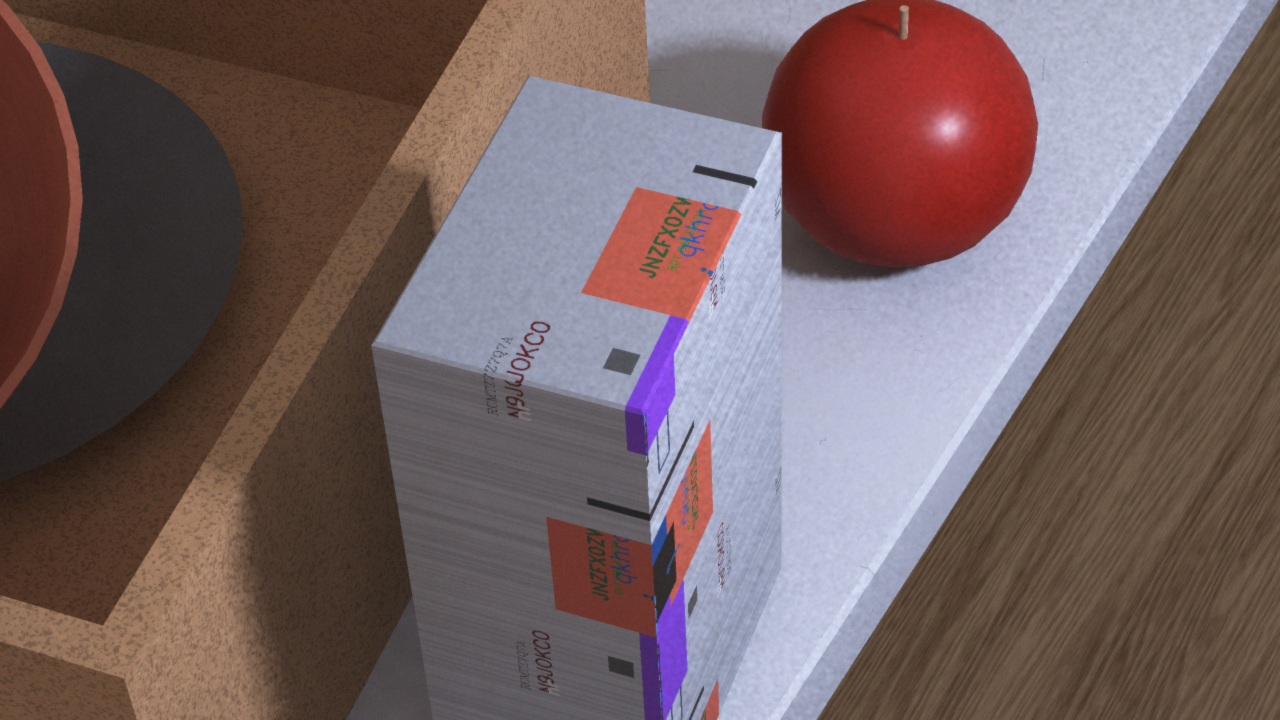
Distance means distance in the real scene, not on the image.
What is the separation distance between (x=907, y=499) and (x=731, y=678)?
78mm

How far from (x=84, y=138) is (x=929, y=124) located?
26.0 centimetres

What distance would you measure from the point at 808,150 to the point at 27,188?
21.1 cm

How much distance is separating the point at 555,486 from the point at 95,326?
247 mm

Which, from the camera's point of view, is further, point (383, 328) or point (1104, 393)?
point (1104, 393)

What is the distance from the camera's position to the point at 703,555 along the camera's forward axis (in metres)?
0.647

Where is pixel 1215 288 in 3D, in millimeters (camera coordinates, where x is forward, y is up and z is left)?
(2080, 53, -430)

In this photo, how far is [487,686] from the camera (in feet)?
2.176

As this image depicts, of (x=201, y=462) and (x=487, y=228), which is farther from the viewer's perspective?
(x=201, y=462)

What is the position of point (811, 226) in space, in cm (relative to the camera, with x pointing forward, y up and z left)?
(78.6, 3.8, -4.8)

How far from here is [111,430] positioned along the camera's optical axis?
30.52 inches

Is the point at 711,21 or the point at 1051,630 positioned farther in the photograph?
the point at 1051,630

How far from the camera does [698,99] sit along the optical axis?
861 millimetres

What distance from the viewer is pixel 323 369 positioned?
0.638 metres

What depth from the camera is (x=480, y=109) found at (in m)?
0.696

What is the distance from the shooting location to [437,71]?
844 millimetres

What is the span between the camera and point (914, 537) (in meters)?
0.760
